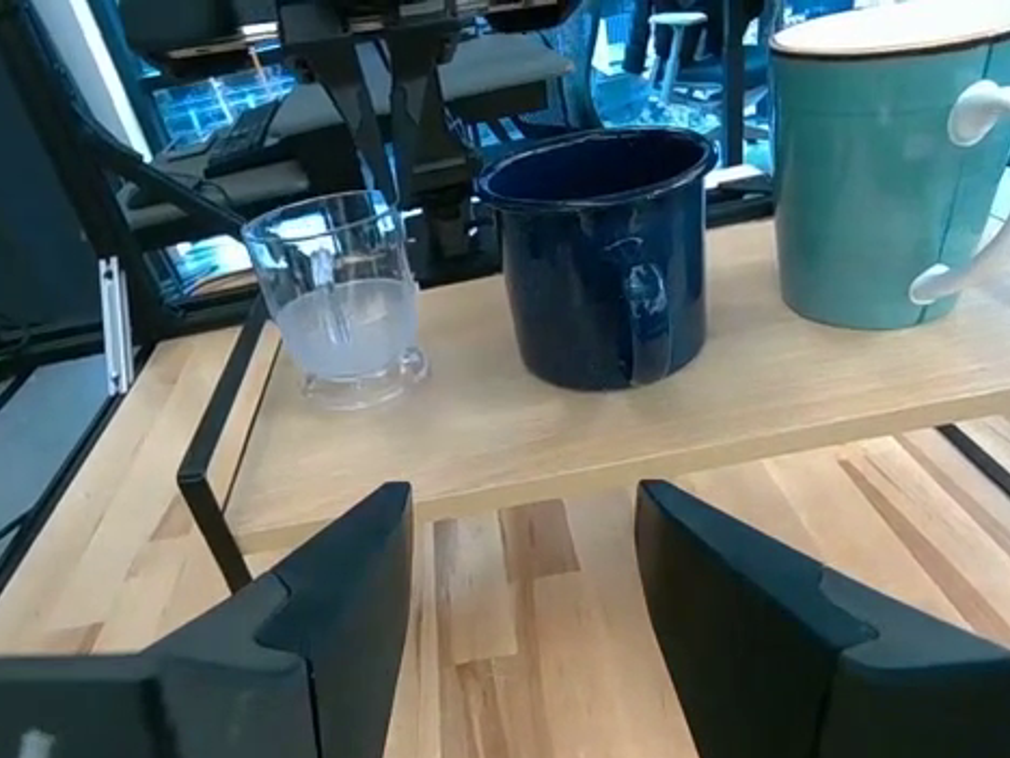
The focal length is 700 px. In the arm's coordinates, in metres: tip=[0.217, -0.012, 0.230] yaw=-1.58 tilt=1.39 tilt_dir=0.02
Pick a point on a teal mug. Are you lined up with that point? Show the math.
Teal mug: at (907, 98)
Spot straight below the gripper: below the picture
Gap right in the picture ≈ 0.153 m
Gap up in the picture ≈ 0.185 m
Picture right, in the arm's axes = (cos(yaw), sin(yaw)) = (cos(-1.58), sin(-1.58)) = (-0.009, -1.000)
Picture up, in the arm's axes = (-sin(yaw), cos(yaw)) = (1.000, -0.009)
Move = gap right · picture right + gap up · picture up = 0.153 · (-0.009, -1.000) + 0.185 · (1.000, -0.009) = (0.184, -0.155) m
New position = tip + move = (0.217, -0.012) + (0.184, -0.155) = (0.401, -0.167) m
Length of the move = √(0.184² + (-0.155)²) = 0.241 m
Lined up (within 0.02 m)? 0.241 ≥ 0.02, so no
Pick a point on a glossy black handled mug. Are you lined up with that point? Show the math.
Glossy black handled mug: at (585, 299)
Spot straight below the gripper: below the picture
Gap right in the picture ≈ 0.030 m
Gap up in the picture ≈ 0.176 m
Picture right, in the arm's axes = (cos(yaw), sin(yaw)) = (cos(-1.58), sin(-1.58)) = (-0.009, -1.000)
Picture up, in the arm's axes = (-sin(yaw), cos(yaw)) = (1.000, -0.009)
Move = gap right · picture right + gap up · picture up = 0.030 · (-0.009, -1.000) + 0.176 · (1.000, -0.009) = (0.176, -0.032) m
New position = tip + move = (0.217, -0.012) + (0.176, -0.032) = (0.393, -0.044) m
Length of the move = √(0.176² + (-0.032)²) = 0.179 m
Lined up (within 0.02 m)? 0.179 ≥ 0.02, so no
